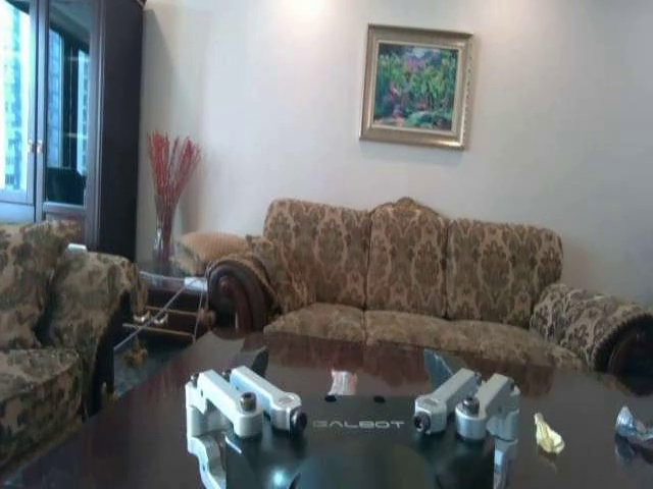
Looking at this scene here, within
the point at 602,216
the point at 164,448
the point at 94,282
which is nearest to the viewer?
the point at 164,448

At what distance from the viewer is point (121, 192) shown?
2.495 meters

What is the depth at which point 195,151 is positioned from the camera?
8.579ft

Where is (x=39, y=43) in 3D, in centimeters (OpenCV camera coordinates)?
(-200.0, -104.8, 227.9)

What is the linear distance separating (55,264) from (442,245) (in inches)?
80.91

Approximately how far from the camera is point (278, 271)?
6.101 feet

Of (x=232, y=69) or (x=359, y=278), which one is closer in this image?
(x=359, y=278)

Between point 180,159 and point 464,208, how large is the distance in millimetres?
2209

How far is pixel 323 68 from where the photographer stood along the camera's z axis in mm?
2558

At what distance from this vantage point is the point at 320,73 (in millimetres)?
2561

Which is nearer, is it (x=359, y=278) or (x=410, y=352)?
(x=410, y=352)

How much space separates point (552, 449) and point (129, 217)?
111.48 inches

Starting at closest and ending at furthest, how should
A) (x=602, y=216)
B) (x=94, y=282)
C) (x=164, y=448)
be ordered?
1. (x=164, y=448)
2. (x=94, y=282)
3. (x=602, y=216)

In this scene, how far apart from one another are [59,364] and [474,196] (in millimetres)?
2510

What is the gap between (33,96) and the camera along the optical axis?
2279 millimetres

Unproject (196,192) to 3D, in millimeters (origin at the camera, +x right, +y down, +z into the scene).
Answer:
(-1071, -328, 2651)

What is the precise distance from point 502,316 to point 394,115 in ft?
4.319

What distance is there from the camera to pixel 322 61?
2557 millimetres

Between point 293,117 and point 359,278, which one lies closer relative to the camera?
point 359,278

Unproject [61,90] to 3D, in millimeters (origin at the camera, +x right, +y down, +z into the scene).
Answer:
(-1873, -818, 2304)

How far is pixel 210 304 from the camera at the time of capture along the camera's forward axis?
1747 millimetres

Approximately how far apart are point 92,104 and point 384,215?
2.073 meters

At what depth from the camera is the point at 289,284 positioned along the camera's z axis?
1.874 meters
